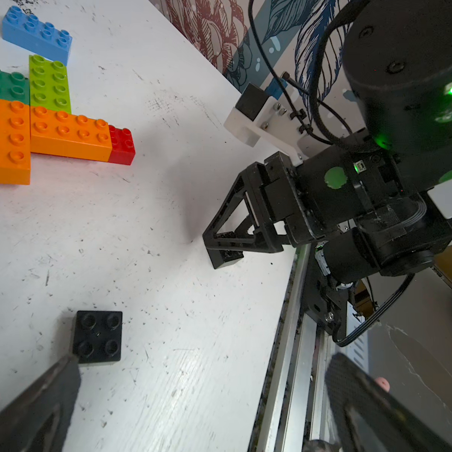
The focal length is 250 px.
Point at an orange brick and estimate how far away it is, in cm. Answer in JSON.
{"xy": [4, 118], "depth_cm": 19.7}
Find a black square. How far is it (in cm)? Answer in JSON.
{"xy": [96, 328], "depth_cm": 17.5}
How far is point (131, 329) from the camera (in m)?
0.21
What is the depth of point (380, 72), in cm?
11.0
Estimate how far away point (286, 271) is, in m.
0.34
